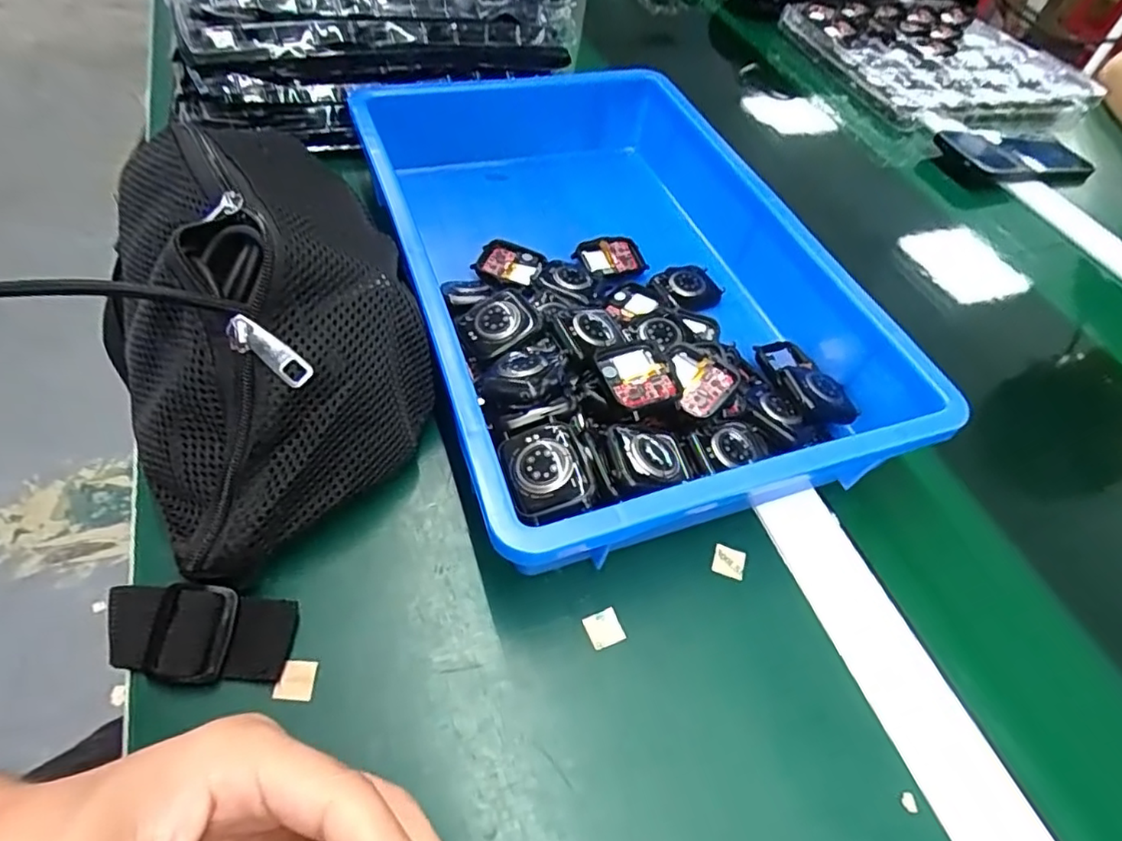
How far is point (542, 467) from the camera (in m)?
0.258
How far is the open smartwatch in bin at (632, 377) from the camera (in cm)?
30.8
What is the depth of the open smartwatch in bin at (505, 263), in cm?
41.2
